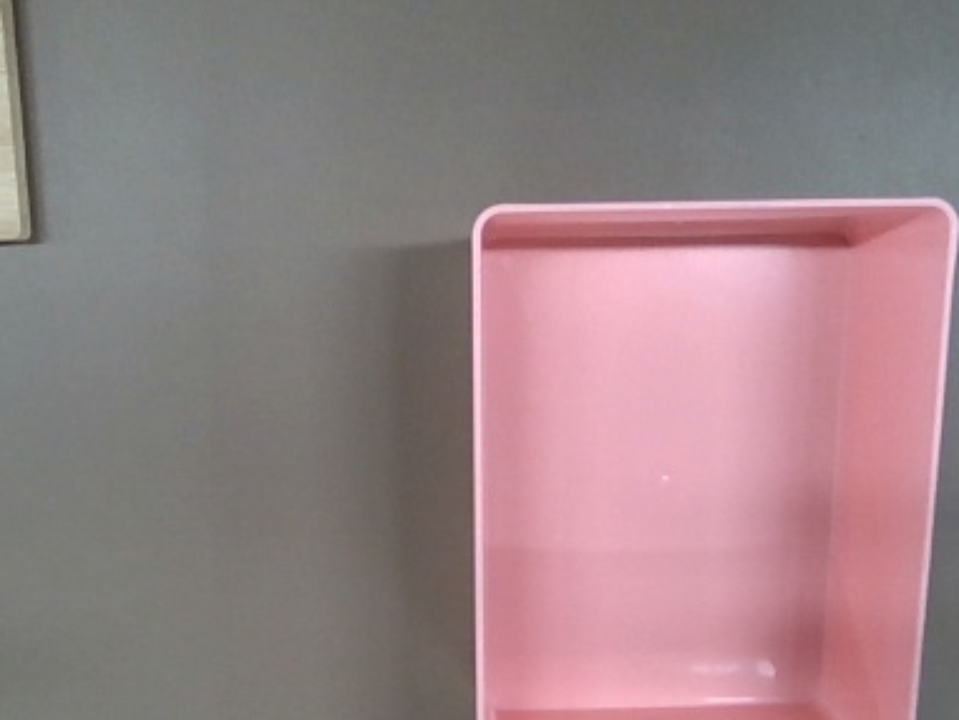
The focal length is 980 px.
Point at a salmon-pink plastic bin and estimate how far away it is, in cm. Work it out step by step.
Position in the image: (711, 378)
Edges: (478, 503), (933, 499)
Apparent size = √((933 − 478)² + (503 − 499)²) = 455 px
Actual size ≈ 25.5 cm
Depth = focal length × actual size / apparent size = 980 × 25.5 / 455 = 54.9 cm
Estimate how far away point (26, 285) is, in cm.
57.8
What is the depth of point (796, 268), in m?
0.58
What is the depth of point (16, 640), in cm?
62.2
